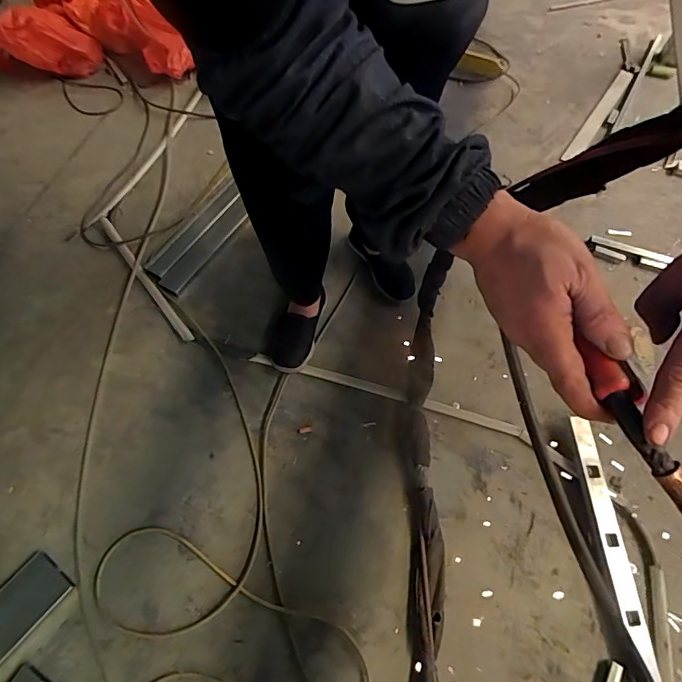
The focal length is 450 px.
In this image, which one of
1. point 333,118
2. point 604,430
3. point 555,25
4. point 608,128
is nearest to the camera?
point 333,118

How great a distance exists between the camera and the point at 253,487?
961mm

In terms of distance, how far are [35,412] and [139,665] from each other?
0.584 meters

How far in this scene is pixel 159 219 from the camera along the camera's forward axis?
4.169 feet

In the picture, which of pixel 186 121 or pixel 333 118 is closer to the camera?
pixel 333 118

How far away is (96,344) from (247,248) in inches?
17.59

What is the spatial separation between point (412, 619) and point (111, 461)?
691mm

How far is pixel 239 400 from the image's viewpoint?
1.042 m

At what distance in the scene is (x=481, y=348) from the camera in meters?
1.142

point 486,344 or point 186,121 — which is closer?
point 486,344

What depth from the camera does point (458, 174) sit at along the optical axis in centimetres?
31.3

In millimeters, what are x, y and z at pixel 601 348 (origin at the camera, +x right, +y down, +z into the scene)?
(177, 5, 307)

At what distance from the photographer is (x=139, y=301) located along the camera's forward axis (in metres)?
1.135

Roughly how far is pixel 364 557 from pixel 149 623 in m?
0.424

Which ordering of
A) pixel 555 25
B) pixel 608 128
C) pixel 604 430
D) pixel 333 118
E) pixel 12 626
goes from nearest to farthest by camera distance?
1. pixel 333 118
2. pixel 12 626
3. pixel 604 430
4. pixel 608 128
5. pixel 555 25

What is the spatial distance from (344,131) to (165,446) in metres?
0.864

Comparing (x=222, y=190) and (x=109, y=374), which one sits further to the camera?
(x=222, y=190)

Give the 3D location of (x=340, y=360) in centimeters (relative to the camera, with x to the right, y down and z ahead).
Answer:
(-0.1, 4.8, 110.2)

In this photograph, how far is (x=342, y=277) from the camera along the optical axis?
1.195m

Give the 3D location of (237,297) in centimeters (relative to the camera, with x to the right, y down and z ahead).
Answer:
(-26.7, -11.1, 115.8)

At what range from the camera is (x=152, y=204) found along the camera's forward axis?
1.295m

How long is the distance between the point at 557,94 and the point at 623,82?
0.845 ft

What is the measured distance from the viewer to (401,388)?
1.051 m
